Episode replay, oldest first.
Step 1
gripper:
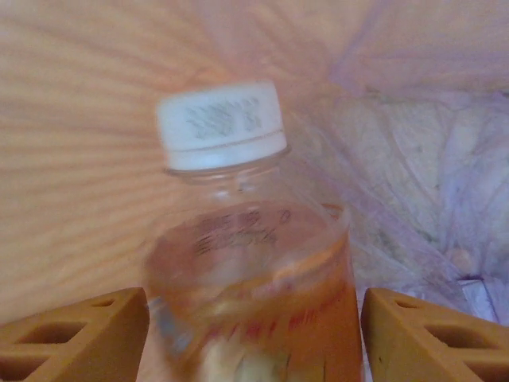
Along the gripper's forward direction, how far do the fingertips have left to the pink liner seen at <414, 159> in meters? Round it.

0.06 metres

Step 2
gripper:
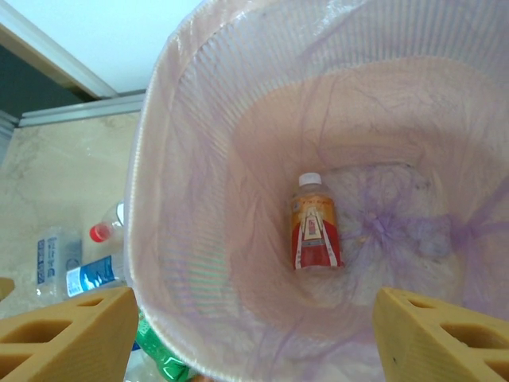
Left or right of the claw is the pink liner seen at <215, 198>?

left

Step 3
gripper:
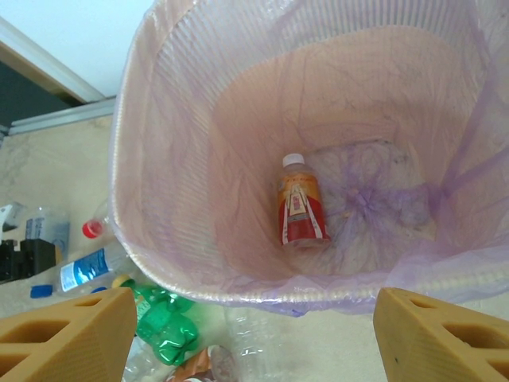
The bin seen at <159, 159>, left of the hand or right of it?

left

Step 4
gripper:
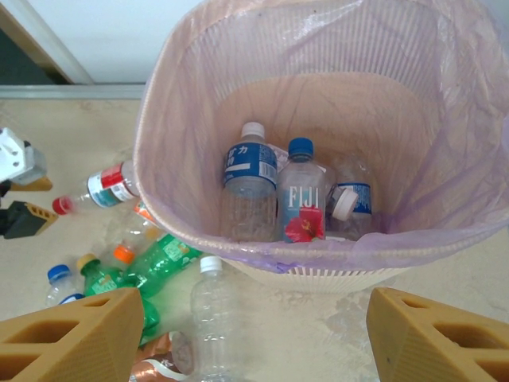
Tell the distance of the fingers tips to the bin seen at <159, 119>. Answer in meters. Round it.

0.19 metres

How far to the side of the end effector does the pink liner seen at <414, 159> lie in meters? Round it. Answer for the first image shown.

right by 0.07 metres

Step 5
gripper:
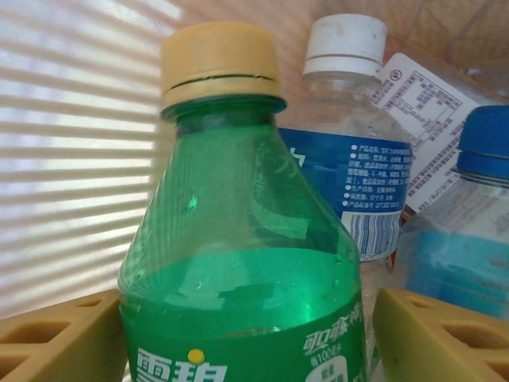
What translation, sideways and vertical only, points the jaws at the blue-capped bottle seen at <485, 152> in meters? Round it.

right by 0.07 metres, up by 0.04 metres

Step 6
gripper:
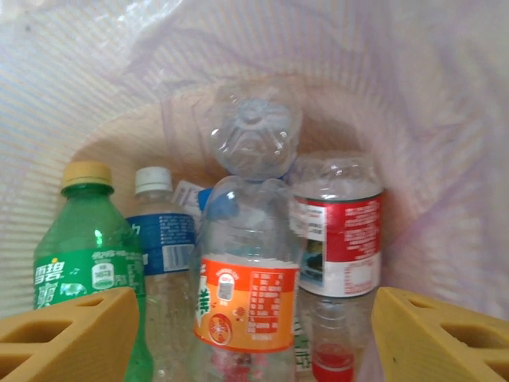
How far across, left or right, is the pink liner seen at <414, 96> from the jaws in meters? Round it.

right by 0.06 metres

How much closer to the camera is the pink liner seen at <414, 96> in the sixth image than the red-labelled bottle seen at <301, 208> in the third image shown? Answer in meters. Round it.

0.27 metres

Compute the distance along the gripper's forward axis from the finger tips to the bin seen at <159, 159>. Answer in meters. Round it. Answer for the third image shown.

0.14 metres

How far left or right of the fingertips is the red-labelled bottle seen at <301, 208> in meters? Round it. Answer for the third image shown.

right by 0.06 metres

